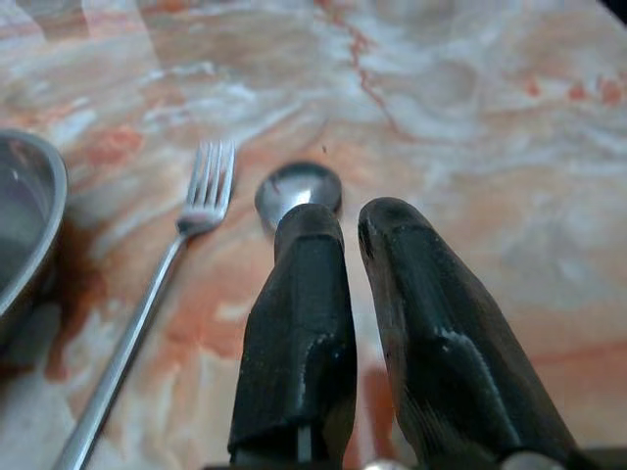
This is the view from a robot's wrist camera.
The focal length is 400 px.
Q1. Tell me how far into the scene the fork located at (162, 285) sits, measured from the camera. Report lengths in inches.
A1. ~6.6 inches

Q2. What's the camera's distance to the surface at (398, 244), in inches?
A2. ~3.1 inches

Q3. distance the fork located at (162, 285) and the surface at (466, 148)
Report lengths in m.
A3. ~0.161 metres

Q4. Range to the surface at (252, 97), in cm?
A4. ~26.7 centimetres

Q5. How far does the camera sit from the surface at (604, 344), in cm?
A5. ~12.7 centimetres

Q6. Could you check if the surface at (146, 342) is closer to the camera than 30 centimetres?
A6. yes

